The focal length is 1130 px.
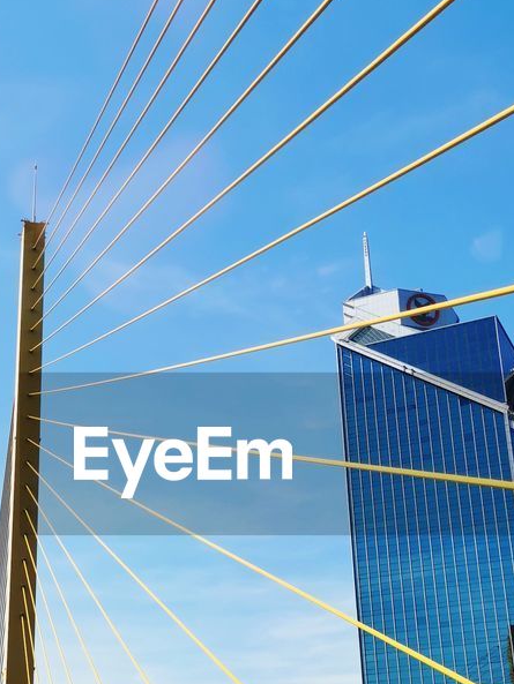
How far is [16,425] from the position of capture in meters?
32.9

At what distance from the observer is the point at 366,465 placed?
12330 mm

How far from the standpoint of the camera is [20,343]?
3294cm

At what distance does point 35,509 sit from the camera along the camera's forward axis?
32.6 metres

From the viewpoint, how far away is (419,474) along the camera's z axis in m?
11.8
